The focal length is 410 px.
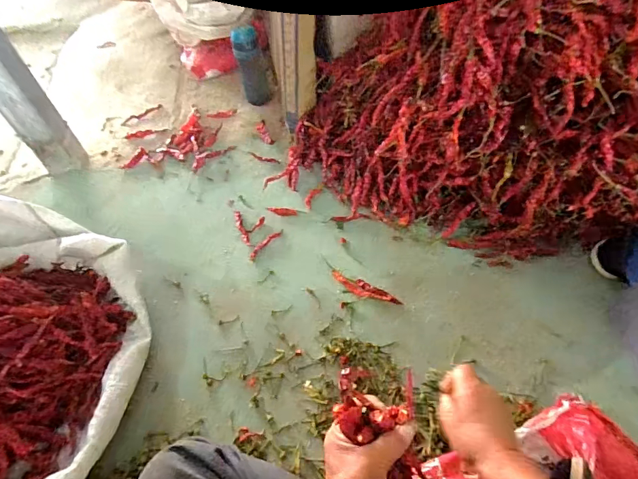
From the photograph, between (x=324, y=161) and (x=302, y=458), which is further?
(x=324, y=161)

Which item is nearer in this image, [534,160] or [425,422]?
[425,422]

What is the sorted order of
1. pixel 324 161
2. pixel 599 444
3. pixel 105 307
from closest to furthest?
pixel 599 444
pixel 105 307
pixel 324 161

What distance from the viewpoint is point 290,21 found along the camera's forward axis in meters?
0.851

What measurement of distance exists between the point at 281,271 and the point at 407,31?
0.496 meters

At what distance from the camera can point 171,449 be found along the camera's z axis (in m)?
0.473

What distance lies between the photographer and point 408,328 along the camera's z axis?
69.7 centimetres

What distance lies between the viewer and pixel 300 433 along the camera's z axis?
0.612 m

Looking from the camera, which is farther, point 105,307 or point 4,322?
point 105,307

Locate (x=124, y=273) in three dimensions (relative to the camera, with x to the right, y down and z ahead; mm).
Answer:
(-352, 62, 747)

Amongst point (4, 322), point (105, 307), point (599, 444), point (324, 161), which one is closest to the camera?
point (599, 444)

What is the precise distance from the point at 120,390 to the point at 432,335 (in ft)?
1.617

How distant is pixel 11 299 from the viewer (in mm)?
679

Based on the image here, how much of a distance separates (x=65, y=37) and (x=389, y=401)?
6.995ft

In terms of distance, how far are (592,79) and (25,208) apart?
98.1 centimetres

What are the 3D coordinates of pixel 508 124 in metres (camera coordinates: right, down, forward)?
(0.321, -0.194, 0.699)

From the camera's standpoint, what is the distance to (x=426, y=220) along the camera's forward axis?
818mm

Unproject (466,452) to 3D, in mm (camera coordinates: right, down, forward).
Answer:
(156, 226, 436)

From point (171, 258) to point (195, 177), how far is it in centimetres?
25.5

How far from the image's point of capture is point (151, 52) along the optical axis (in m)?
1.492

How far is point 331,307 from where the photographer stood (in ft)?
2.417

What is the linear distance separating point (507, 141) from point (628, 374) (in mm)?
406

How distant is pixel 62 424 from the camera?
2.062 ft
